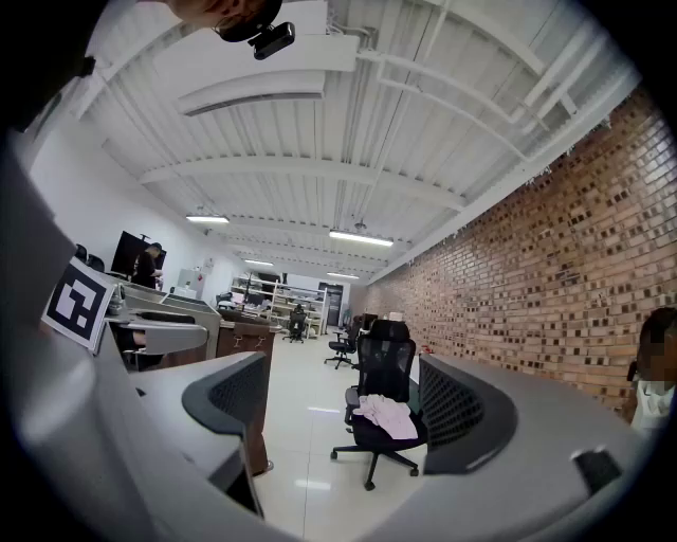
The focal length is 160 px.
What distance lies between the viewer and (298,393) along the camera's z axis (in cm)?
191.2

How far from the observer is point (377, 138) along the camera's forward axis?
1.38 meters

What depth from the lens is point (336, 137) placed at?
1433 mm

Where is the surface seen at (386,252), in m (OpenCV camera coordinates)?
(1.298, -0.614, 4.355)

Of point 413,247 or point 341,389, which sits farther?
point 413,247

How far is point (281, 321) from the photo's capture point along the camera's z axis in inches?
208.32

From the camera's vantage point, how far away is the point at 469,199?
182.6 centimetres

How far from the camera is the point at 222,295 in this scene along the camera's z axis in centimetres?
413.0

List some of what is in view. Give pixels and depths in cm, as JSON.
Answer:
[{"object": "garment", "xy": [387, 416], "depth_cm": 86.6}]

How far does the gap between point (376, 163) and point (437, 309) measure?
7.280 feet

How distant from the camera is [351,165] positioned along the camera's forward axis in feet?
5.81

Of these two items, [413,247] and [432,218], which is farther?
[413,247]

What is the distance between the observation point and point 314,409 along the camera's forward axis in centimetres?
160.6

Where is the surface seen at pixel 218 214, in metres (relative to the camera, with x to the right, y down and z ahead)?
(-3.057, -1.509, 3.311)

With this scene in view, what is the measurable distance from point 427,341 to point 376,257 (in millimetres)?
3138

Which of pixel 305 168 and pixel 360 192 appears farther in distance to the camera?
pixel 360 192

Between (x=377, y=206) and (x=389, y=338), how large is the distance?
6.947ft

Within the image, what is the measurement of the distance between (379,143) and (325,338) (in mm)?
5579
